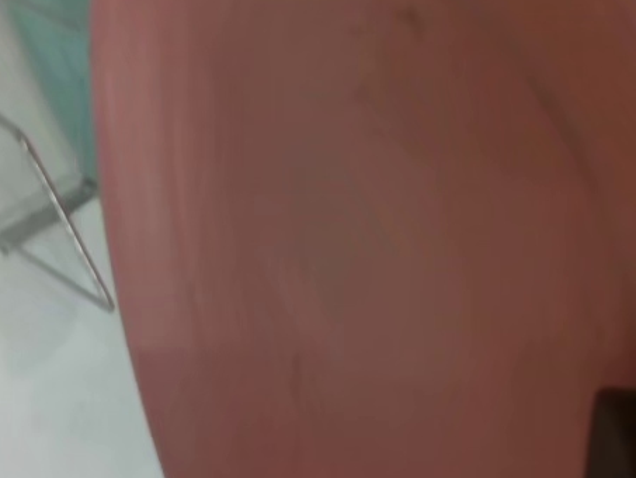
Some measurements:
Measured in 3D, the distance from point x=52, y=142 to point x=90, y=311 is 7.4 cm.
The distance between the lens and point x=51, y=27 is 29.8 cm.
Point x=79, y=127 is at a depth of 32.4 cm.
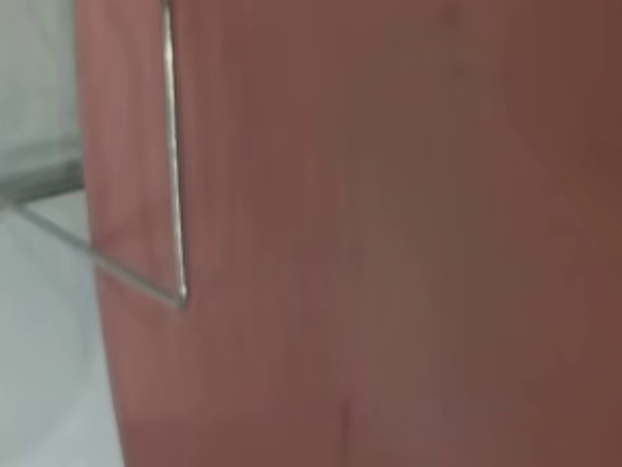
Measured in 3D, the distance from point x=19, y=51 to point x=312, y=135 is 9.2 cm.
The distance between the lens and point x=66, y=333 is 32.8 cm.
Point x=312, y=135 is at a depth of 24.0 cm.
